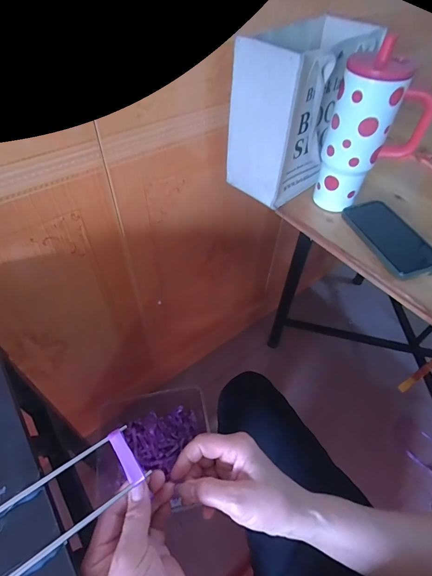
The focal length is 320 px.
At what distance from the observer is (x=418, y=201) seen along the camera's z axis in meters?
0.62

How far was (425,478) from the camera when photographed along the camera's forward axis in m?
0.97

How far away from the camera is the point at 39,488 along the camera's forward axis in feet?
0.90

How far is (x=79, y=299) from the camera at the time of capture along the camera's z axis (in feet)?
1.98

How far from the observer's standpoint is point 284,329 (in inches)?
44.53

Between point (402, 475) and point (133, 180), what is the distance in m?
1.15

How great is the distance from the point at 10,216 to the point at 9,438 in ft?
0.95

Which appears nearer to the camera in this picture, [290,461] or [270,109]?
[270,109]

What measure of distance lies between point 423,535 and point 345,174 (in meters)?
0.46

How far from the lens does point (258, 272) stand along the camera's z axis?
1.07 meters

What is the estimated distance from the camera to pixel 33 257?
1.639 feet

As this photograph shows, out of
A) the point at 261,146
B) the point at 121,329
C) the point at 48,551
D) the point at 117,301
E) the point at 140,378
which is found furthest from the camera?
the point at 140,378

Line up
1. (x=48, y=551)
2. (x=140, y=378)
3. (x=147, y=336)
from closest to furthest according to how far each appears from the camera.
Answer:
1. (x=48, y=551)
2. (x=147, y=336)
3. (x=140, y=378)

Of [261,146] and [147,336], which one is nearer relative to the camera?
[261,146]

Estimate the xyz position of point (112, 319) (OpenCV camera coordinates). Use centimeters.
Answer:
(-22.9, 7.1, 71.6)

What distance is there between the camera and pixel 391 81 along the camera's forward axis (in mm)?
411

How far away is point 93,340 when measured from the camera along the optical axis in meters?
0.70

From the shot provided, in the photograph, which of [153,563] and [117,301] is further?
[117,301]

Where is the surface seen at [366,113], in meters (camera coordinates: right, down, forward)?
(0.203, -0.236, 0.436)

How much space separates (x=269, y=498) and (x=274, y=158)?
445 mm

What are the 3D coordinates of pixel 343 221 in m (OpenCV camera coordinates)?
(0.216, -0.113, 0.550)

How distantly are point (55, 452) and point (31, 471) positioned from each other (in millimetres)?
267

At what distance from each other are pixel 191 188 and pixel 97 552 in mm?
542
